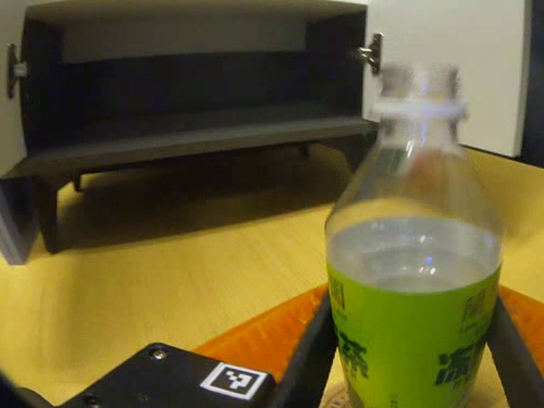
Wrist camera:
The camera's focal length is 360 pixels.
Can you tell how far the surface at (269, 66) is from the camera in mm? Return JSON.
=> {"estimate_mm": 635}
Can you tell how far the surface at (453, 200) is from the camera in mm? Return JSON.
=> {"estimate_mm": 91}
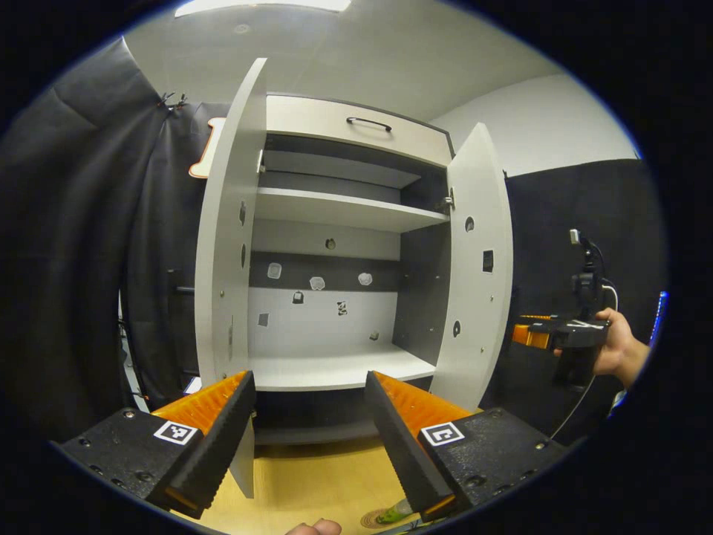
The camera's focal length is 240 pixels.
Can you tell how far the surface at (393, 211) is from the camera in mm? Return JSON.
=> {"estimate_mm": 546}
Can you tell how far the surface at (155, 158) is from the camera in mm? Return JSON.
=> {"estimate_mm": 516}
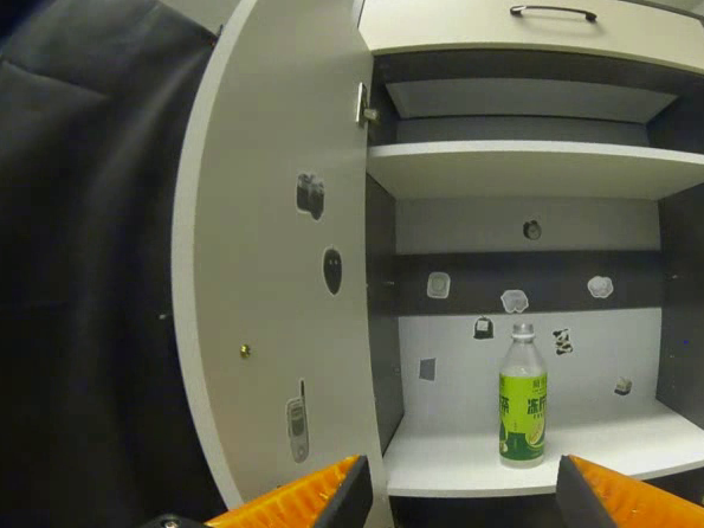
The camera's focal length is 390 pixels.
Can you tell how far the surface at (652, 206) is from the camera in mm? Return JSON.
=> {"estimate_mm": 531}
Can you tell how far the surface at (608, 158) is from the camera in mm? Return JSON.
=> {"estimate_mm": 355}
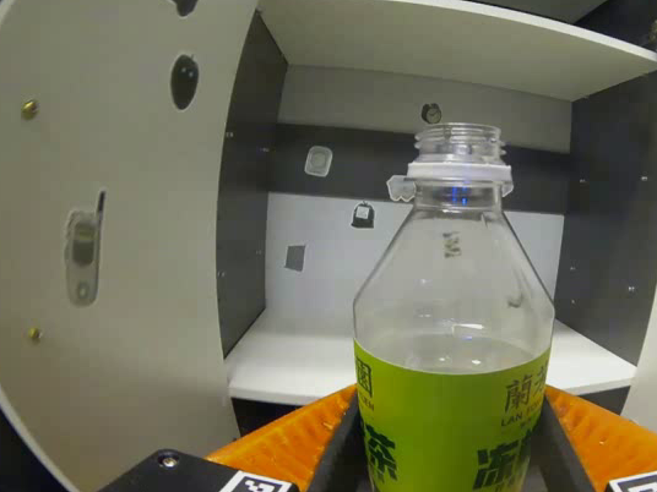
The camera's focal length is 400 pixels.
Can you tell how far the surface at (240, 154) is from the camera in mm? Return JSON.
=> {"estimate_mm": 433}
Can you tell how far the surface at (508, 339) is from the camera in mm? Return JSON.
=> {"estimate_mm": 91}
